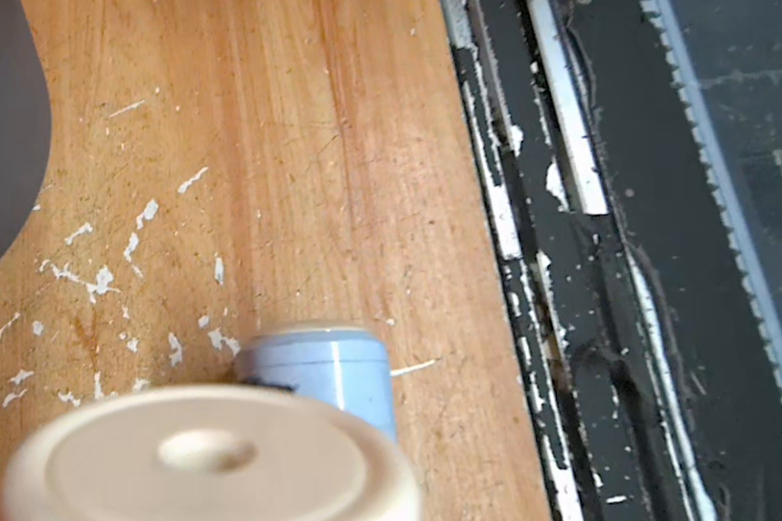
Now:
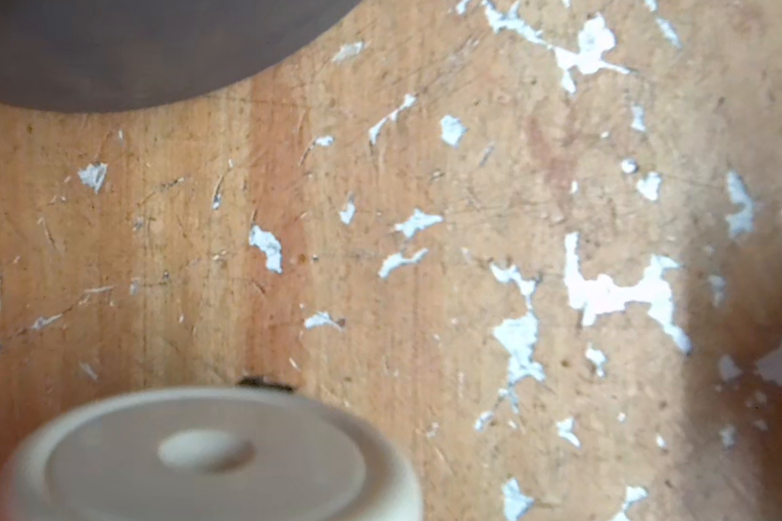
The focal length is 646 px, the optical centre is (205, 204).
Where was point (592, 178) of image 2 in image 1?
[106, 343]
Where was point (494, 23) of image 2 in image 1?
[57, 274]
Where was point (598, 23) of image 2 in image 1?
[105, 269]
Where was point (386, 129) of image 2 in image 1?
[6, 330]
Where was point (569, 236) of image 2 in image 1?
[96, 374]
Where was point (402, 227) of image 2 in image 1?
[14, 379]
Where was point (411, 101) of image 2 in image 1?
[18, 315]
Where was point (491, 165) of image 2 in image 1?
[57, 343]
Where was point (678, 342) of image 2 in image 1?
hidden
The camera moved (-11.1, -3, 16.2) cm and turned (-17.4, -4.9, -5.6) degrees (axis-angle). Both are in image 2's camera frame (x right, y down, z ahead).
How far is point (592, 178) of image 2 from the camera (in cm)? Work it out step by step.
Same point in image 1: (106, 343)
Lens distortion: small, but non-square pixels can throw off triangulation
Depth by eye ≈ 14.8 cm
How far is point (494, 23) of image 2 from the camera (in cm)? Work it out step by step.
Same point in image 1: (57, 274)
Lens distortion: small, but non-square pixels can throw off triangulation
Depth by eye ≈ 15.0 cm
